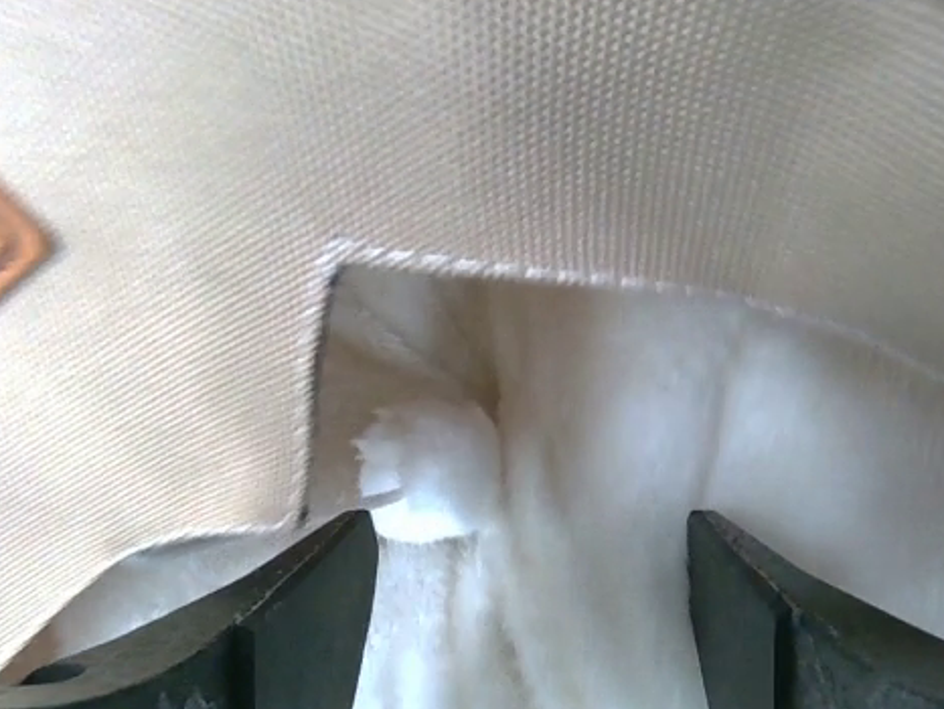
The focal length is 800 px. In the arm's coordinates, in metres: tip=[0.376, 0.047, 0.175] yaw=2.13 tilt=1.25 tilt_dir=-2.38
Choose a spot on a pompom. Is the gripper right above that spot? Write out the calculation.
Pompom: at (428, 468)
Where the gripper would land: (534, 539)
Error right in the image ≈ -0.016 m
Error up in the image ≈ 0.014 m
Image right, in the arm's axes = (cos(yaw), sin(yaw)) = (cos(2.13), sin(2.13)) = (-0.531, 0.848)
Image up, in the arm's axes = (-sin(yaw), cos(yaw)) = (-0.848, -0.531)
Move = error right * image right + error up * image up = -0.016 * (-0.531, 0.848) + 0.014 * (-0.848, -0.531) = (-0.003, -0.021) m
New position = tip + move = (0.376, 0.047) + (-0.003, -0.021) = (0.373, 0.026) m
Distance to move = sqrt((-0.003)^2 + (-0.021)^2) = 0.021 m
Lined up (within 0.02 m)? 0.021 >= 0.02, so no
